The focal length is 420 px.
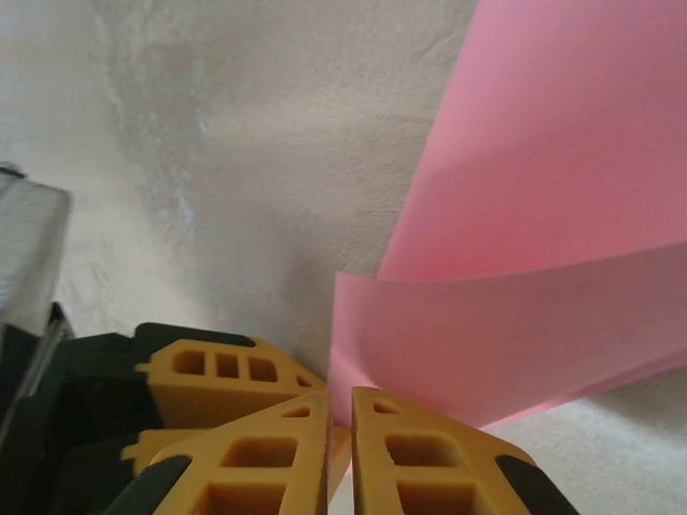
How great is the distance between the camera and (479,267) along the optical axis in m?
0.096

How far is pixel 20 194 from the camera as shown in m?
0.077

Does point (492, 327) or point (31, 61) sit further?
point (31, 61)

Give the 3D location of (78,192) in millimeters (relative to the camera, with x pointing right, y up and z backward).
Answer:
(-171, 41, -274)

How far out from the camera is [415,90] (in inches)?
3.78

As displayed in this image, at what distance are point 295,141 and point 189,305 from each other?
0.118 metres

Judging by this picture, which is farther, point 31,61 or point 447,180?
point 31,61

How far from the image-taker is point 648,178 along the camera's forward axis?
7.1 centimetres

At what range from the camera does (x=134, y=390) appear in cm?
12.0

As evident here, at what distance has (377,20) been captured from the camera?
3.83 inches

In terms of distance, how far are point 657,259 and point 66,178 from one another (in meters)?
0.325

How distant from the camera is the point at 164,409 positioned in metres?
0.126

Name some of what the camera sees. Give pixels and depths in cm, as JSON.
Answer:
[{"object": "curled sheet", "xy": [537, 323], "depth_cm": 8.5}]

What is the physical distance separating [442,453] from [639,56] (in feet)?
0.239

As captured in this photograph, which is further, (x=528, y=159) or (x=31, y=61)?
(x=31, y=61)

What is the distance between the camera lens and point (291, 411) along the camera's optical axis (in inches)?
3.17

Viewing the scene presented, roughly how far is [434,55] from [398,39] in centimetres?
1.0

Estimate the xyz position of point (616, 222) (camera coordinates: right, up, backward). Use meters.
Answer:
(0.049, 0.006, -0.074)
